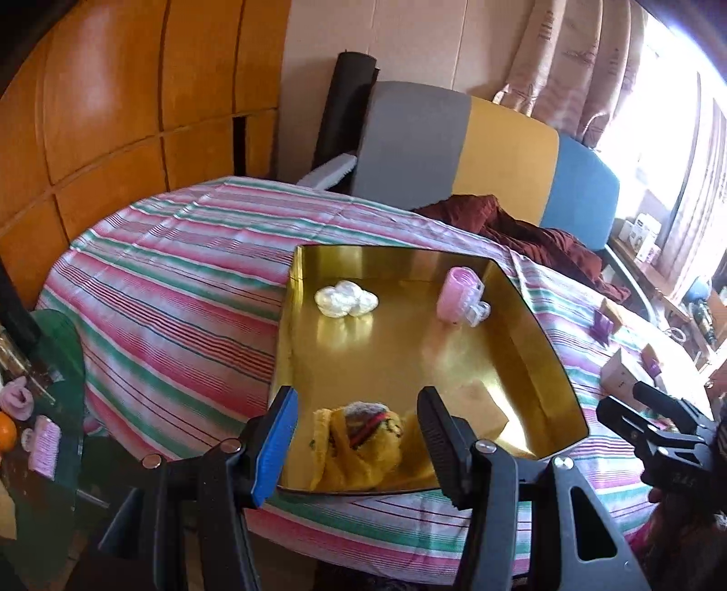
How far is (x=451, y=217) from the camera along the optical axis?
2.026 ft

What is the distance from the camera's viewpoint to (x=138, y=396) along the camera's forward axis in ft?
0.686

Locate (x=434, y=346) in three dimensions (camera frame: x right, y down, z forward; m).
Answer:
(0.087, 0.033, 0.307)

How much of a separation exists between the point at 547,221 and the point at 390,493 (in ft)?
3.744

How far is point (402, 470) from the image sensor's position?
16.9 cm

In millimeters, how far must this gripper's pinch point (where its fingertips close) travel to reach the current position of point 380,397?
133

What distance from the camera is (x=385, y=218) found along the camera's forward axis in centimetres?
52.4

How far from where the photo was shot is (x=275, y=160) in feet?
4.131

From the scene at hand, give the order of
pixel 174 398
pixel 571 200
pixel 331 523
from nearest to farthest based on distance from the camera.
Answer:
1. pixel 331 523
2. pixel 174 398
3. pixel 571 200

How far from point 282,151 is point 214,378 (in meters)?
1.410

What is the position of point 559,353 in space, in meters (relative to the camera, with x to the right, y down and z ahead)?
(0.291, 0.051, 0.323)

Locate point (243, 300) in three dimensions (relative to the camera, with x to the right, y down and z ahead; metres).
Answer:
(-0.141, -0.021, 0.326)

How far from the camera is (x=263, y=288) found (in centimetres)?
34.6

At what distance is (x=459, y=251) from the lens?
0.471 metres

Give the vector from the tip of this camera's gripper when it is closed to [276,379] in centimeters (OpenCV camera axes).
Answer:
(-6.1, 1.2, 7.3)

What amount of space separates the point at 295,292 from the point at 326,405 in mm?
141

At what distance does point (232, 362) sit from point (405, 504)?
0.682 ft

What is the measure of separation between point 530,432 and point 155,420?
0.374 metres

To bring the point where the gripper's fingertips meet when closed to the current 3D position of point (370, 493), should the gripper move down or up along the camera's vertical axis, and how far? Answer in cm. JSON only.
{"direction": "down", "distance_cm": 7.0}

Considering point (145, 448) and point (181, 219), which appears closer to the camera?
point (145, 448)

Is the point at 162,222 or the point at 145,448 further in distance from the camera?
the point at 162,222

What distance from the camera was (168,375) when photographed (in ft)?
0.770

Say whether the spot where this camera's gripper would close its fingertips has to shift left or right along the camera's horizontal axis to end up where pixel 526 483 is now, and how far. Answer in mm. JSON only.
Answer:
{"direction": "right", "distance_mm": 51}

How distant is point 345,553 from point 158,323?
315 millimetres

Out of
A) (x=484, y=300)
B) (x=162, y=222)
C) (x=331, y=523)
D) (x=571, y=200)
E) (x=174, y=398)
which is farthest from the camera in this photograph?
(x=571, y=200)

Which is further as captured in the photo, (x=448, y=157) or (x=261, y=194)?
(x=448, y=157)

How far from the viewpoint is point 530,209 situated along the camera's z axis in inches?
34.38
